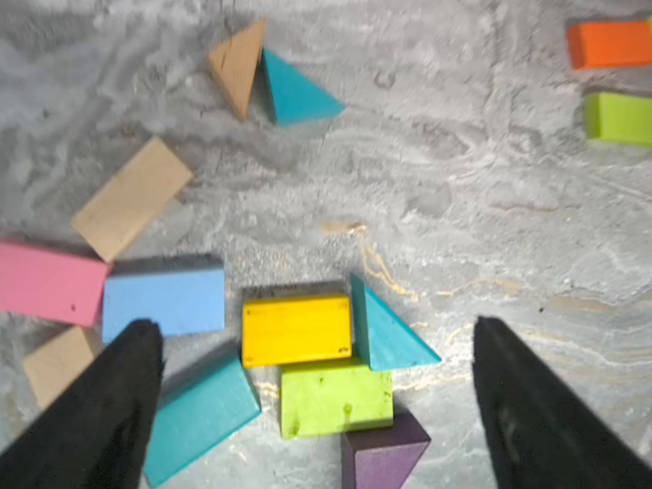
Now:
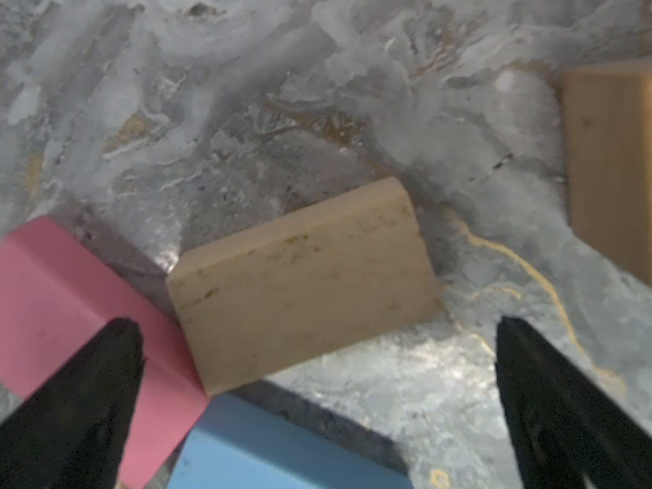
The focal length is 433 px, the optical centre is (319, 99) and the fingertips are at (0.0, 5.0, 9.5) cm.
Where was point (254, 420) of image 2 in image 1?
[138, 270]
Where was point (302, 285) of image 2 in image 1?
[130, 192]
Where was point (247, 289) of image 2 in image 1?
[107, 206]
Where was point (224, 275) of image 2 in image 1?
[96, 206]
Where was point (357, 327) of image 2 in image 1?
[159, 197]
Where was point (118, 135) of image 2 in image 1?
[26, 183]
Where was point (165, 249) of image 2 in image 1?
[68, 223]
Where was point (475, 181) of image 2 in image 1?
[195, 124]
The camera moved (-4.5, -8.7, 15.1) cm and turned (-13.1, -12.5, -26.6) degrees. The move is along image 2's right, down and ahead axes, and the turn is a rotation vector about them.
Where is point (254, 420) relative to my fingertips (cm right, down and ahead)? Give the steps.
Same point in image 1: (138, 270)
Lens distortion: small
Without the rotation = (138, 270) rotated by (13.1, 12.5, 26.6) degrees = (215, 92)
Parallax in y = 92 − 420 = -328 px
Pixels from centre = 92 − 99 = -7 px
Depth = (focal length × move down − pixels from centre × move ahead) ÷ parallax = (433 × (-8.7) − (-7) × 15.1) ÷ (-328) = (-3767.1 − (-105.7)) ÷ (-328) = -3661.4 ÷ (-328) = 11.2 cm
Right of the camera ≈ -1.7 cm
Down from the camera ≈ 7.8 cm
From the fingertips = (right, down, depth) − fingertips = (-1.7, 7.8, 11.2) − (0.0, 5.0, 9.5) = (-1.7, 2.8, 1.7) cm
Between the fingers? no
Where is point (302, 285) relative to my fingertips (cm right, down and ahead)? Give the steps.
Same point in image 1: (130, 192)
Lens distortion: small
Without the rotation = (130, 192) rotated by (13.1, 12.5, 26.6) degrees = (234, 25)
Parallax in y = 25 − 285 = -260 px
Pixels from centre = 25 − 99 = -74 px
Depth = (focal length × move down − pixels from centre × move ahead) ÷ parallax = (433 × (-8.7) − (-74) × 15.1) ÷ (-260) = (-3767.1 − (-1117.4)) ÷ (-260) = -2649.7 ÷ (-260) = 10.2 cm
Right of the camera ≈ -0.4 cm
Down from the camera ≈ 4.1 cm
From the fingertips = (right, down, depth) − fingertips = (-0.4, 4.1, 10.2) − (0.0, 5.0, 9.5) = (-0.4, -0.9, 0.7) cm
Between the fingers? maybe
